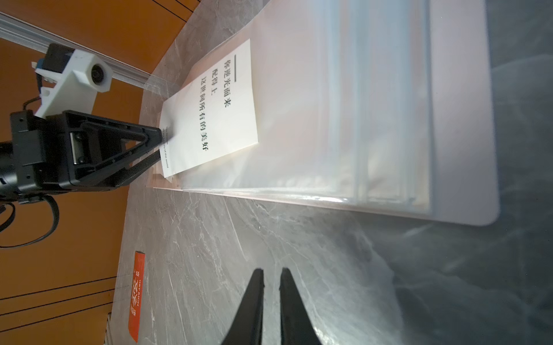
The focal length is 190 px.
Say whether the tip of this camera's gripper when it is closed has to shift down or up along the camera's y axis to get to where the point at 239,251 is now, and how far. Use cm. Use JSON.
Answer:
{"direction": "down", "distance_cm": 1.9}

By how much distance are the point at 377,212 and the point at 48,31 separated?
841 millimetres

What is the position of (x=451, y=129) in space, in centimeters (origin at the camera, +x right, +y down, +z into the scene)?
(7.5, -1.5, 8.0)

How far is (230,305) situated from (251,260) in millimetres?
49

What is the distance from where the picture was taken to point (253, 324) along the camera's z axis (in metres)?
0.062

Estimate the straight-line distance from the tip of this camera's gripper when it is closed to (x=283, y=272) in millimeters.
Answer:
10

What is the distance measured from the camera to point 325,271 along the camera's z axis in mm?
114

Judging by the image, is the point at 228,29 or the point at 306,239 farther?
the point at 228,29

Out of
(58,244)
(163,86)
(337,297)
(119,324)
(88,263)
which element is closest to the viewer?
(337,297)

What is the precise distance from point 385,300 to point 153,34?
0.662 m

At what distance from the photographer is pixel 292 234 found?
0.441 ft

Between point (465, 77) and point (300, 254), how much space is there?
117 mm

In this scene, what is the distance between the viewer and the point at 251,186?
14.6 cm

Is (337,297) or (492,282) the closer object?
(492,282)

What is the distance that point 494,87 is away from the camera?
0.074 meters

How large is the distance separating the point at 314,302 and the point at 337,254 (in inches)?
1.26

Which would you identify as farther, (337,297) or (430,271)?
(337,297)

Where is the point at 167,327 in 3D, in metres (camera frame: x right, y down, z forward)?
(-0.141, 0.204, 0.265)

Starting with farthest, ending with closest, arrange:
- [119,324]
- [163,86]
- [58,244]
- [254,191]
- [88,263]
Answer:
1. [88,263]
2. [58,244]
3. [119,324]
4. [163,86]
5. [254,191]

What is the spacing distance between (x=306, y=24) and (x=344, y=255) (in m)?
0.136

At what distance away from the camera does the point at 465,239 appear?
0.075 meters

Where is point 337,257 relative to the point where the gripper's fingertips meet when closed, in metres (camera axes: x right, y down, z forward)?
(0.038, -0.003, 0.015)

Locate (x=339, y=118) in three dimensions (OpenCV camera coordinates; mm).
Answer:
(38, -26, 107)

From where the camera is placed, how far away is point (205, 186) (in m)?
0.193

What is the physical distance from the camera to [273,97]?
14.2 cm

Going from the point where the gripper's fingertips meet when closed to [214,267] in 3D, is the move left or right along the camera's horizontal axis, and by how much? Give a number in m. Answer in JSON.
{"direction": "left", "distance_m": 0.058}

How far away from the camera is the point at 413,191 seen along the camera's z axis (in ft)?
0.276
